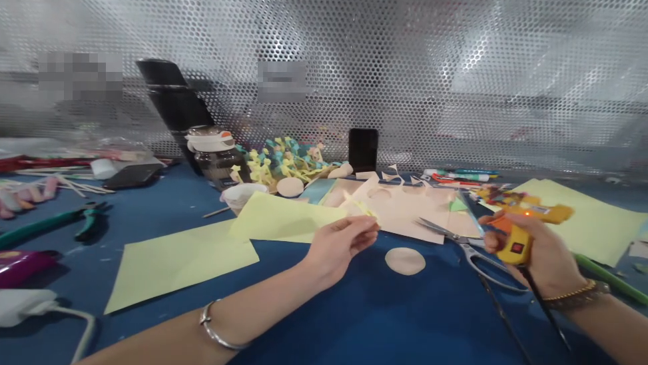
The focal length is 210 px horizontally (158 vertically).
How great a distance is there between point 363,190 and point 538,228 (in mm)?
334

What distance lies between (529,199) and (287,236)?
0.356 metres

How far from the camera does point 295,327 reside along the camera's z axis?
195 millimetres

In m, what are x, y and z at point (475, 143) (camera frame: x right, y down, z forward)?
(0.458, -0.161, 0.573)

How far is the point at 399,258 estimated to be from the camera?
27.7 cm

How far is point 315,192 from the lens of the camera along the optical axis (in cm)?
50.3

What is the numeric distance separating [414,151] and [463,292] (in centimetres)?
48.9

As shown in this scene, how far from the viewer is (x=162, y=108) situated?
0.540 m

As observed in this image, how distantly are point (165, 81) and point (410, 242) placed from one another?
2.047 feet

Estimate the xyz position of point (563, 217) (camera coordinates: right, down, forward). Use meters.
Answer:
(0.261, 0.048, 0.177)

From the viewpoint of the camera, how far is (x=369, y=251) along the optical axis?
11.67 inches

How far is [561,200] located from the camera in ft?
1.268

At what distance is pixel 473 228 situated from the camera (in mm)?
324

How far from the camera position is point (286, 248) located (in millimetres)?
347

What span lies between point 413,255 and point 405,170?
1.249 ft

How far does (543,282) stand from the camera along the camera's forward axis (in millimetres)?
166

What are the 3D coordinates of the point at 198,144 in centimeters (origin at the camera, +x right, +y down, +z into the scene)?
(-23.3, -9.5, 48.1)
